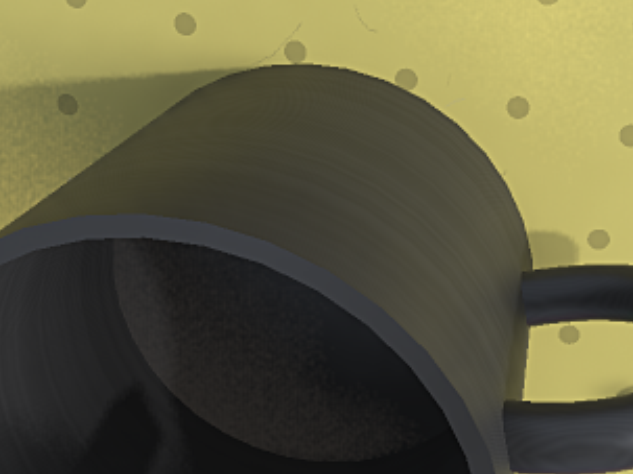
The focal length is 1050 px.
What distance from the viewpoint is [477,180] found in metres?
0.182

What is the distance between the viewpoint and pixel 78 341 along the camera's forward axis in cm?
20.6

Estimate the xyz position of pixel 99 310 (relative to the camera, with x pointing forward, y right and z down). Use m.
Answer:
(0.215, -0.043, 0.015)

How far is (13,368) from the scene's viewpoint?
184 mm

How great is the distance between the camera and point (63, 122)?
0.215m

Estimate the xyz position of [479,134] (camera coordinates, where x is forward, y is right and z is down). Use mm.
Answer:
(196, 31, -19)

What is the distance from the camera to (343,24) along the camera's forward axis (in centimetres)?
19.5

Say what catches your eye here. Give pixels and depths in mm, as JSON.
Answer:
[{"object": "mug", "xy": [249, 385], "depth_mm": 224}]

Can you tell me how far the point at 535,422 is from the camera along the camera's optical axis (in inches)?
5.46

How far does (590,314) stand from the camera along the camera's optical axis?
0.179 m

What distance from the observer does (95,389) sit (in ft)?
0.684
